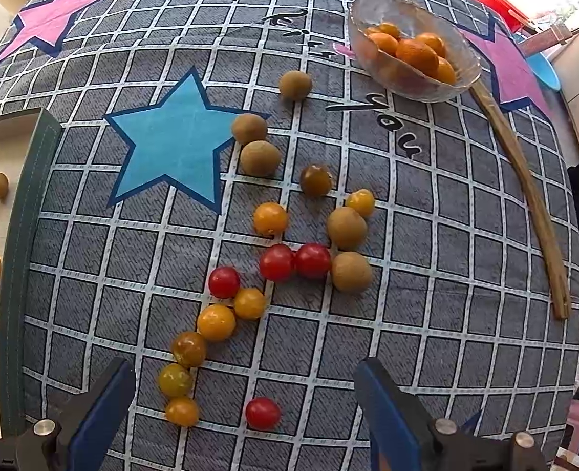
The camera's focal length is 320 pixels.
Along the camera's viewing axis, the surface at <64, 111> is 0.22 m out.
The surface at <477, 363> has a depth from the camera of 0.21 m.
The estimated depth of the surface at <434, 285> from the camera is 0.22 m.
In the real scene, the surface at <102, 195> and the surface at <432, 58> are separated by 0.29 m, point to point.
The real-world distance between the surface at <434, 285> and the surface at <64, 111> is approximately 0.35 m.
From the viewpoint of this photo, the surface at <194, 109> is 0.23 m away.
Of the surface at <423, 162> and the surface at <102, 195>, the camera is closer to the surface at <102, 195>.
